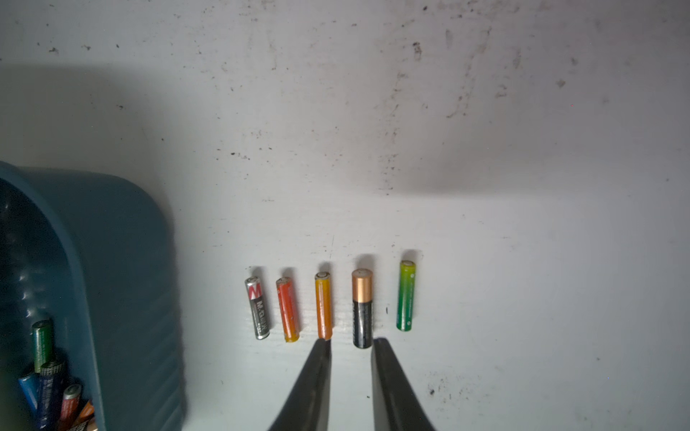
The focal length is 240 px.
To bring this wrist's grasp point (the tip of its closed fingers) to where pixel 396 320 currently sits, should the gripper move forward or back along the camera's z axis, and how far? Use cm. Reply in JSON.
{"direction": "forward", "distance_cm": 7.3}

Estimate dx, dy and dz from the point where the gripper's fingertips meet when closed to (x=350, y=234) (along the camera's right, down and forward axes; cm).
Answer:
(0.3, -3.8, 6.7)

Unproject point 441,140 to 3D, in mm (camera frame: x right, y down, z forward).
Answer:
(58, -42, 146)

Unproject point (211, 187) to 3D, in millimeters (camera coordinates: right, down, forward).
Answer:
(-92, -18, 168)

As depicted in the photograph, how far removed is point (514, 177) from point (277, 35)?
0.538 ft

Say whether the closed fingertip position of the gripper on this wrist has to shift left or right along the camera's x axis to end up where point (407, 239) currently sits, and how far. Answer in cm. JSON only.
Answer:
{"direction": "right", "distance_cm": 4.1}

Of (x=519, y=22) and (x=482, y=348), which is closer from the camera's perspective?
(x=519, y=22)

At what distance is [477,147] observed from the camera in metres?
0.14

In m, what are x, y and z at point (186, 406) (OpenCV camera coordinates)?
(-0.134, 0.152, 0.206)

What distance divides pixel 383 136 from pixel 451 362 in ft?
0.50

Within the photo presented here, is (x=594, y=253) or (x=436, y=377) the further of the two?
(x=436, y=377)

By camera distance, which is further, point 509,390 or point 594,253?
point 509,390

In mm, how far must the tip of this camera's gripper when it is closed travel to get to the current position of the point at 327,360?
10

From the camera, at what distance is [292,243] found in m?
0.17

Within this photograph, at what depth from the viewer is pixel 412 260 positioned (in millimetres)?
160

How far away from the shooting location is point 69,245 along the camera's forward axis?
0.11 metres

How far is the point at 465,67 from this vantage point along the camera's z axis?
5.45 inches

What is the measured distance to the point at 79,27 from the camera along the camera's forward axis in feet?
0.52

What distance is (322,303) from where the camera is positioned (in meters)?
0.16

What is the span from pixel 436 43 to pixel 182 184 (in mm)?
184

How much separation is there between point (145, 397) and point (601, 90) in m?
0.33

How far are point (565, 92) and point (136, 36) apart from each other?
26.3cm

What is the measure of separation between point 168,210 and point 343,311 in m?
0.14

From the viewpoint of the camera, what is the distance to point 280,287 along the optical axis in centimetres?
16.5

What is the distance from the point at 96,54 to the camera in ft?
0.53
